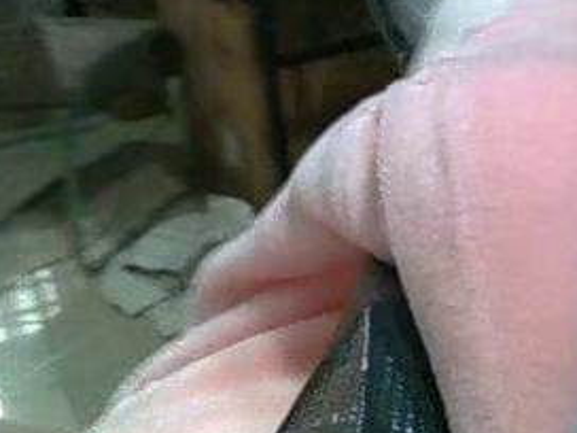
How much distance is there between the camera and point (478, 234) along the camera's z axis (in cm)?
6.5

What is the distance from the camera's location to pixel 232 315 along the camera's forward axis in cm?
12.9

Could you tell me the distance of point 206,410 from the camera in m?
0.106

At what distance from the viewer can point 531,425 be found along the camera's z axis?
59mm

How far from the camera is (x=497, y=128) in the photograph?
0.069 meters

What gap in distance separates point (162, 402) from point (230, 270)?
0.086ft

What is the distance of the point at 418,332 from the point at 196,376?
57 millimetres

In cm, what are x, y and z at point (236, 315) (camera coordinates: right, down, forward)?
(-0.7, 1.4, 12.8)

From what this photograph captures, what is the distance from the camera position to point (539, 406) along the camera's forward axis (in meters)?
0.059

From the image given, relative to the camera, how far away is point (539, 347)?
0.061m

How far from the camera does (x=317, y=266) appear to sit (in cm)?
11.1

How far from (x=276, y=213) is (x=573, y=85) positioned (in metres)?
0.059

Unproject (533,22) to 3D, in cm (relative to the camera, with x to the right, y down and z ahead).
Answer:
(2.9, -2.3, 10.1)

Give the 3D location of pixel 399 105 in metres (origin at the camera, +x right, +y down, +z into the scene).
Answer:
(0.010, -0.010, 0.078)

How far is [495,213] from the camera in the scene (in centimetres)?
6.5
